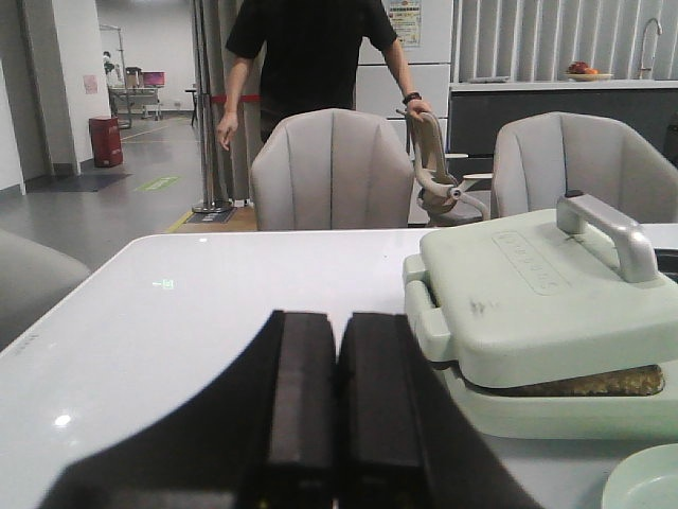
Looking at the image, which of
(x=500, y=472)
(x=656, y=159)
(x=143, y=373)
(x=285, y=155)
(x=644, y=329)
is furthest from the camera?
(x=285, y=155)

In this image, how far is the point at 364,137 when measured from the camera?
1413 millimetres

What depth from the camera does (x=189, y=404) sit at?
78 millimetres

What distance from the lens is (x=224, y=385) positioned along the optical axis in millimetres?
84

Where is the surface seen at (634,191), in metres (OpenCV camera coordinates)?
(0.697, -0.098, 1.248)

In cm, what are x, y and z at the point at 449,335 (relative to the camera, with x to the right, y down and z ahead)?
(8.2, 7.6, 38.9)

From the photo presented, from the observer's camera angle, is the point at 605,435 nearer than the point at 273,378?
No

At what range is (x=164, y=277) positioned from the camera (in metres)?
0.738

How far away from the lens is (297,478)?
71mm

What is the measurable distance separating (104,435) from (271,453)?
41.4cm

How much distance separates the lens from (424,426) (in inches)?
3.08

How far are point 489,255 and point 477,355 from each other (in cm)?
14.5

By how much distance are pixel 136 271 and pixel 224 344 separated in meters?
0.270

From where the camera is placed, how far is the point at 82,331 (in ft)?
1.927

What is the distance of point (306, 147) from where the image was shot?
1440 mm

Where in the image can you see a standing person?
[313,64]

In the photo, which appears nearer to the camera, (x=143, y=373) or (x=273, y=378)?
(x=273, y=378)

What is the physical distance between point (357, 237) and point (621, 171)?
75.9 centimetres
